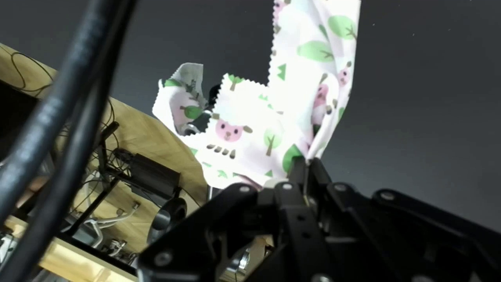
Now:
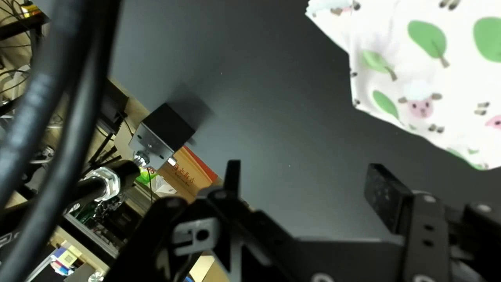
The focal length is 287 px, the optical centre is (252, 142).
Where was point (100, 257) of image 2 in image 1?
out of view
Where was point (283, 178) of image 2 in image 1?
[347, 181]
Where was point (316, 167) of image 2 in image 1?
[363, 168]
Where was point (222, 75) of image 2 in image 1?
hidden
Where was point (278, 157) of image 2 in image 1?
[341, 170]
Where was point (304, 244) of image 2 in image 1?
on the gripper
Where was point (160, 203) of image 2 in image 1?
on the gripper
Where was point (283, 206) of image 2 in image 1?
hidden
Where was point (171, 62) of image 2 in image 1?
hidden
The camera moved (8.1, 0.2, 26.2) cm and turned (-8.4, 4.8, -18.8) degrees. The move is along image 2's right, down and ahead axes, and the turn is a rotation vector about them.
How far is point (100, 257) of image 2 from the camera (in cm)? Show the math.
In image 1: out of view, so can't triangulate
Depth by eye ≈ 145.1 cm
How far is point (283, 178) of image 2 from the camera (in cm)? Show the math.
In image 1: (347, 181)
Lens distortion: small
With the camera's turn undone = (347, 181) rotated by (8.4, -4.8, 18.8) degrees = (310, 163)
Disparity in x = 310 − 283 = 27 px
Pixels from centre = 310 − 252 = 58 px
Depth = (focal length × move right − pixels from centre × move ahead) / disparity = (287 × 8.1 − 58 × 26.2) / 27 = (2324.7 − 1519.6) / 27 = 805.1 / 27 = 29.8 cm
